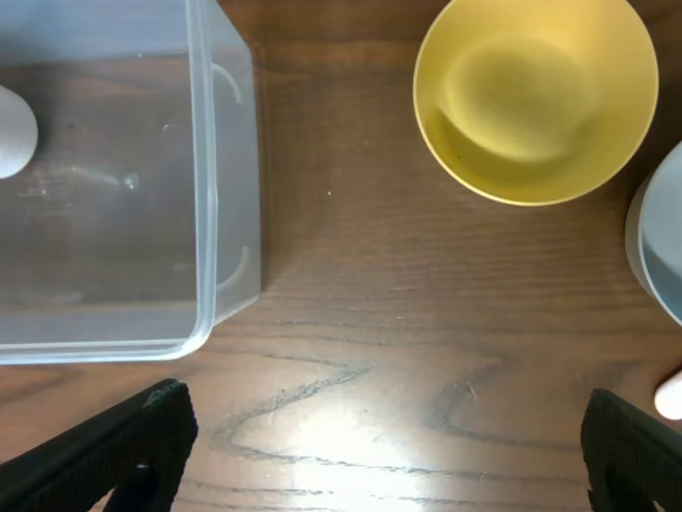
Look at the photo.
Image-frame vertical shift to point the jaws at the yellow bowl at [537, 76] = Up
the container at [95, 249] fingertip range = 28 centimetres
the yellow bowl left/right from fingers = Right 9 centimetres
the yellow bowl distance along gripper axis = 22 centimetres
